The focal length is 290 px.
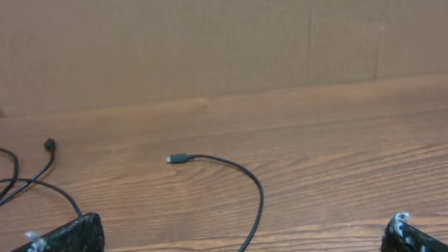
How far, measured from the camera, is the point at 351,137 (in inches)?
16.57

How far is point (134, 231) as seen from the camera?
1.063ft

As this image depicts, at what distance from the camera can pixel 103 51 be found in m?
0.593

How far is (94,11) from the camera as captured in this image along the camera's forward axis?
1.826 feet

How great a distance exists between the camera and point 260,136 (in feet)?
1.501

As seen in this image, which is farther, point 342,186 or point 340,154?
point 340,154

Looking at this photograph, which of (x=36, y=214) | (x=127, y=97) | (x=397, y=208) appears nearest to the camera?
(x=397, y=208)

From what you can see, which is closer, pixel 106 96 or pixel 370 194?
pixel 370 194

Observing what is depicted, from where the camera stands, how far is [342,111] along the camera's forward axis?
1.621 ft

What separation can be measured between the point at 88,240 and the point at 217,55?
1.746ft

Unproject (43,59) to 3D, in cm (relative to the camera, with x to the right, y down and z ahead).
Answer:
(-35.9, -13.3, 60.3)

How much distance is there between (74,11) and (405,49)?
65.9 cm

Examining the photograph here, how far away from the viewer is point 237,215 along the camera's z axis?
321mm

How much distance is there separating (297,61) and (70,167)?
17.95 inches

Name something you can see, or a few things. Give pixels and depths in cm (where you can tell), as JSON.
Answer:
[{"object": "curved cable", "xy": [242, 168]}, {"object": "cardboard wall", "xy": [227, 31], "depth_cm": 56.7}]

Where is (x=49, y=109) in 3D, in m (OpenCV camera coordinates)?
(-0.379, -0.035, 0.657)

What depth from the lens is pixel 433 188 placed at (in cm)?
31.1

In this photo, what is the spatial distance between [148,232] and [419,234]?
293 mm
